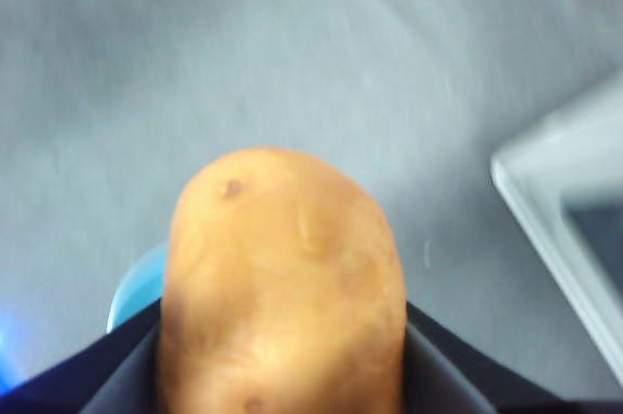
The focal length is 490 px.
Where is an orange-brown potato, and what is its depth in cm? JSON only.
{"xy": [283, 309], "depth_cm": 8.7}
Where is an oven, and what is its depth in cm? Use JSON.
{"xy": [568, 224], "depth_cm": 34.9}
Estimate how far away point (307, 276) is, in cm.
9.0
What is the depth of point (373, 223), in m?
0.10
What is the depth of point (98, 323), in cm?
36.0
